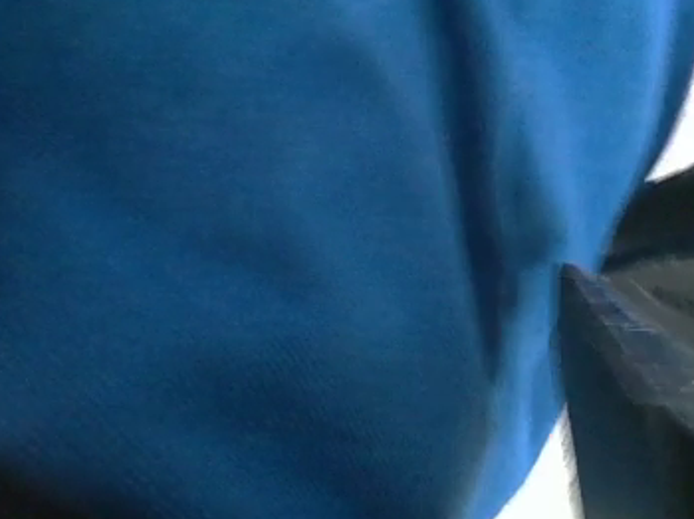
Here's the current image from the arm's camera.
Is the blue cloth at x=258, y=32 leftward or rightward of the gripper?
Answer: left
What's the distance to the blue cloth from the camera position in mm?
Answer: 95 mm
